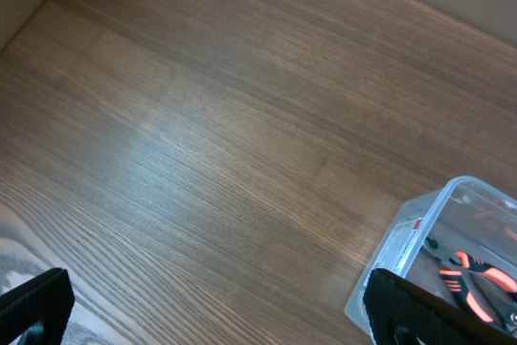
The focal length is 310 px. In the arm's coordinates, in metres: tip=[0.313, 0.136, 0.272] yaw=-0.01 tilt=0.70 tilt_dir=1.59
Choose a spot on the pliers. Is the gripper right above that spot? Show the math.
Pliers: pixel (458, 264)
Spot straight below the gripper: (225, 258)
Error right in the picture ≈ 0.274 m
Error up in the picture ≈ -0.004 m
Picture right, in the arm's axes = (cos(yaw), sin(yaw)) = (cos(-0.01), sin(-0.01)) = (1.000, -0.010)
Picture up, in the arm's axes = (-sin(yaw), cos(yaw)) = (0.010, 1.000)
Move = error right · picture right + error up · picture up = 0.274 · (1.000, -0.010) + (-0.004) · (0.010, 1.000) = (0.274, -0.007) m
Goal = tip + move = (0.313, 0.136) + (0.274, -0.007) = (0.587, 0.129) m
Distance to move = √(0.274² + (-0.007)²) = 0.274 m
Lined up (within 0.02 m)? 0.274 ≥ 0.02, so no
